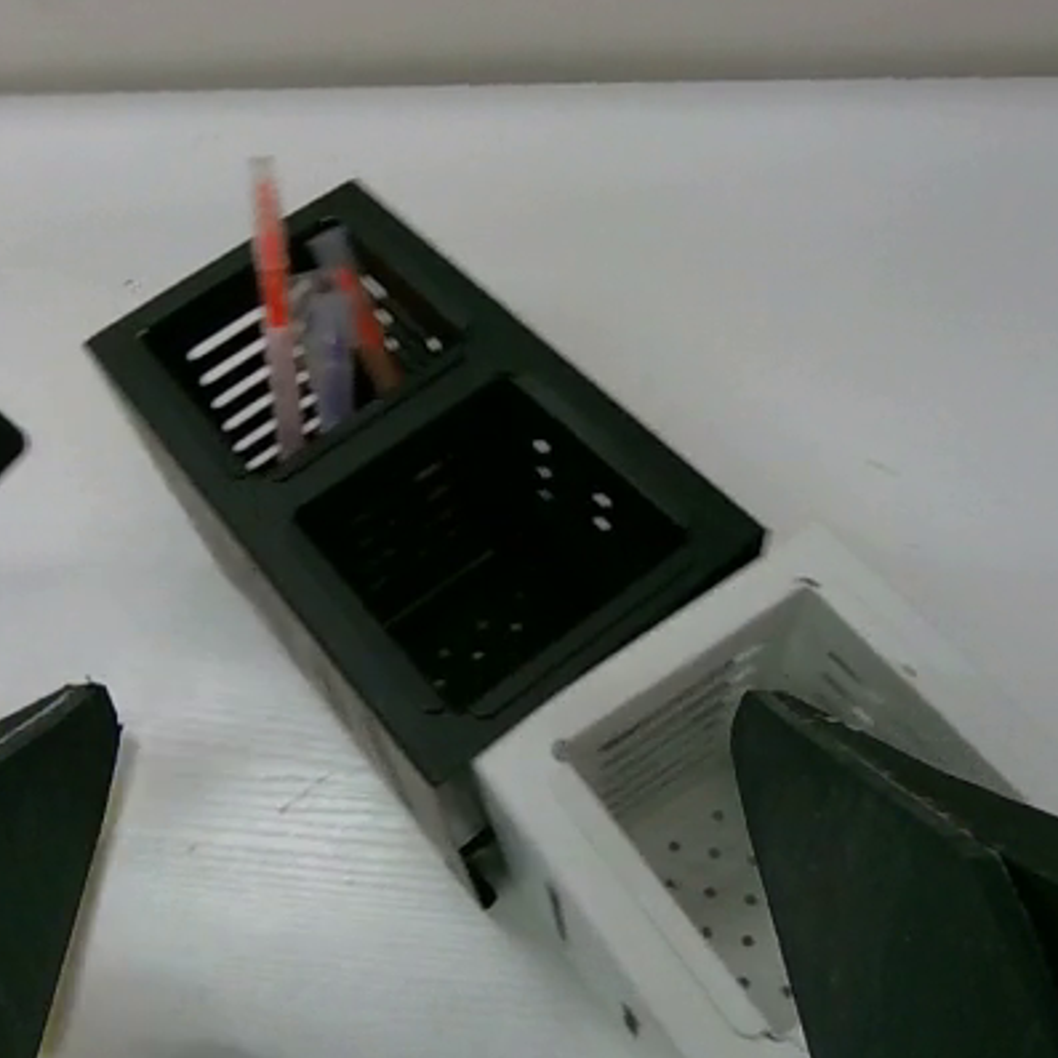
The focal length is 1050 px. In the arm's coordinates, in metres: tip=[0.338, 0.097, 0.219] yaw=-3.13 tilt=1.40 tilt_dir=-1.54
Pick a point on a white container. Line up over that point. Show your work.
White container: at (614, 840)
Going straight down, the gripper lands at: (523, 982)
Offset right in the picture ≈ 0.028 m
Offset up in the picture ≈ 0.008 m
Picture right, in the arm's axes = (cos(yaw), sin(yaw)) = (cos(-3.13), sin(-3.13)) = (-1.000, -0.012)
Picture up, in the arm's axes = (-sin(yaw), cos(yaw)) = (0.012, -1.000)
Move = offset right · picture right + offset up · picture up = 0.028 · (-1.000, -0.012) + 0.008 · (0.012, -1.000) = (-0.028, -0.008) m
New position = tip + move = (0.338, 0.097) + (-0.028, -0.008) = (0.310, 0.089) m
Length of the move = √((-0.028)² + (-0.008)²) = 0.029 m
Lined up before moving (within 0.02 m)? 0.029 ≥ 0.02, so no
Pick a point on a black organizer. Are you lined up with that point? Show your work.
Black organizer: at (489, 529)
Going straight down, the gripper lands at: (523, 982)
Offset right in the picture ≈ -0.001 m
Offset up in the picture ≈ 0.136 m
Picture right, in the arm's axes = (cos(yaw), sin(yaw)) = (cos(-3.13), sin(-3.13)) = (-1.000, -0.012)
Picture up, in the arm's axes = (-sin(yaw), cos(yaw)) = (0.012, -1.000)
Move = offset right · picture right + offset up · picture up = -0.001 · (-1.000, -0.012) + 0.136 · (0.012, -1.000) = (0.003, -0.136) m
New position = tip + move = (0.338, 0.097) + (0.003, -0.136) = (0.341, -0.039) m
Length of the move = √(0.003² + (-0.136)²) = 0.136 m
Lined up (within 0.02 m)? 0.136 ≥ 0.02, so no
